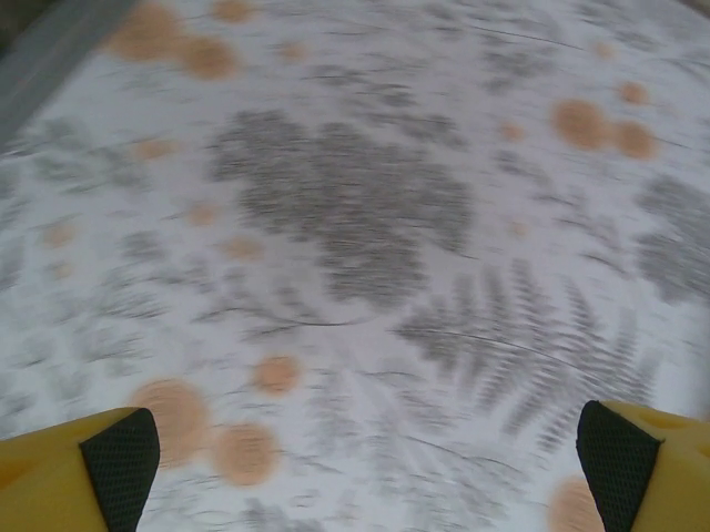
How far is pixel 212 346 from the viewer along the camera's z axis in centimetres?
21.4

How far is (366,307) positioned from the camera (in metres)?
0.23

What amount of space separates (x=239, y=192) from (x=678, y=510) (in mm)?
220

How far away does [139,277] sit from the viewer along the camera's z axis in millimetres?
217

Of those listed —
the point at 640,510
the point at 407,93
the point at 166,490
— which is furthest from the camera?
the point at 407,93

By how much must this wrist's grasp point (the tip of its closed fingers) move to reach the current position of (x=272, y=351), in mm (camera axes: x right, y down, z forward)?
(-45, 9, 124)

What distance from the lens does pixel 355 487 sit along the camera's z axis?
0.682 ft

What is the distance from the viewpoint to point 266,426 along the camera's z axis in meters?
0.21

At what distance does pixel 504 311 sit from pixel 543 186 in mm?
87

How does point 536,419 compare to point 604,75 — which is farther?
point 604,75

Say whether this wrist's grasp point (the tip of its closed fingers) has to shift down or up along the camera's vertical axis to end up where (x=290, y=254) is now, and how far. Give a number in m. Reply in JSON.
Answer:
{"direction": "up", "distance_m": 0.041}

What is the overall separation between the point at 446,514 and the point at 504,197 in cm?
17.8

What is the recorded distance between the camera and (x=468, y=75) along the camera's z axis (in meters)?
0.28

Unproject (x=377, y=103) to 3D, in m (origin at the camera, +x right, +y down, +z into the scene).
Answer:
(0.012, -0.101, 0.266)

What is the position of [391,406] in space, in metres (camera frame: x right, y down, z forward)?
(0.016, 0.071, 0.220)

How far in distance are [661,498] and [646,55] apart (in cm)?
35.1

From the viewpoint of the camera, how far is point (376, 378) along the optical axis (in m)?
0.22

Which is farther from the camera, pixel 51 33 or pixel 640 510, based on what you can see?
pixel 51 33

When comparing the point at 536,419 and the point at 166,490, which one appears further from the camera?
the point at 536,419

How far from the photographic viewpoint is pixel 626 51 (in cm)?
31.3

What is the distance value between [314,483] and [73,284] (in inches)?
6.01

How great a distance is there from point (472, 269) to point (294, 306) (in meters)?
0.10

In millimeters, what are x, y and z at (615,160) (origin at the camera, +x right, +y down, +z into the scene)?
(171, -71, 285)

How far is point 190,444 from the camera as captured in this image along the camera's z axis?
0.20 m

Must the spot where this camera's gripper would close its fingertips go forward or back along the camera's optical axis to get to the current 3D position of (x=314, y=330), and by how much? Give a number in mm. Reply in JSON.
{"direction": "forward", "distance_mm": 130}

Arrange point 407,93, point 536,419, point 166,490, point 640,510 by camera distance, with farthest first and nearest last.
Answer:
point 407,93 → point 536,419 → point 166,490 → point 640,510

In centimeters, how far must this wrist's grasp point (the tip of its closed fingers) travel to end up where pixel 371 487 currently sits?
13.6
